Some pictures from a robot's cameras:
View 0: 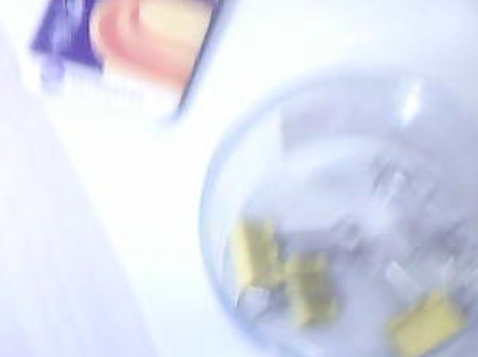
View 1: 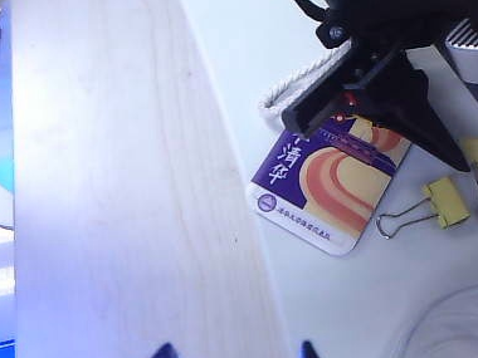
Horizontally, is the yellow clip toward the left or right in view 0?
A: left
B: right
B
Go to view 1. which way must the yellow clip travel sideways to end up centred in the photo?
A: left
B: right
A
